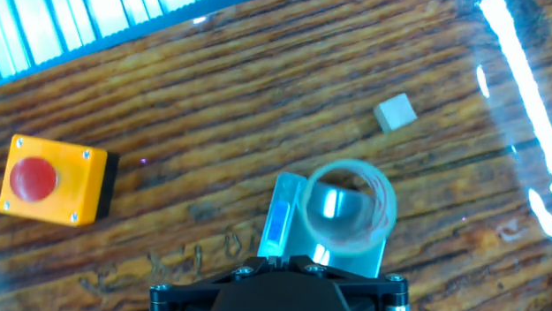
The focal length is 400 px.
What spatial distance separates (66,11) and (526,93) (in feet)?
1.701

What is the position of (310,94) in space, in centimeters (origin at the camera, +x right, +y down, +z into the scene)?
(3.8, -6.7, 44.2)

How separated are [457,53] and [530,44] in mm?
83

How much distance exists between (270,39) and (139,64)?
147mm

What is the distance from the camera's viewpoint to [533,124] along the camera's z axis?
0.438 m

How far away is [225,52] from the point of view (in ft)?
1.462

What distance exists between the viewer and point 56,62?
44.6 cm

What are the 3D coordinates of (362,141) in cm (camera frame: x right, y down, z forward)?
(9.5, -1.5, 43.8)

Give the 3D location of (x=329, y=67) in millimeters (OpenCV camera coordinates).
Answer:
(60, -98, 444)

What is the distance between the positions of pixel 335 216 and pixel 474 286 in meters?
0.169

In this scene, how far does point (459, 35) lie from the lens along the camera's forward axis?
445mm

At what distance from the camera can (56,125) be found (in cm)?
44.2

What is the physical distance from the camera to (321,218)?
0.423 m

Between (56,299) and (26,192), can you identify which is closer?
(26,192)

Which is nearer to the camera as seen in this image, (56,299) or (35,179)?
(35,179)

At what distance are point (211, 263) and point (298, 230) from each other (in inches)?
3.99

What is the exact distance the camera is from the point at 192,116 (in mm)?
442

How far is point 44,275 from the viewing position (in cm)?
43.1

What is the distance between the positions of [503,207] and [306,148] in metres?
0.225

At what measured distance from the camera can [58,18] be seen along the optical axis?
44.9 centimetres
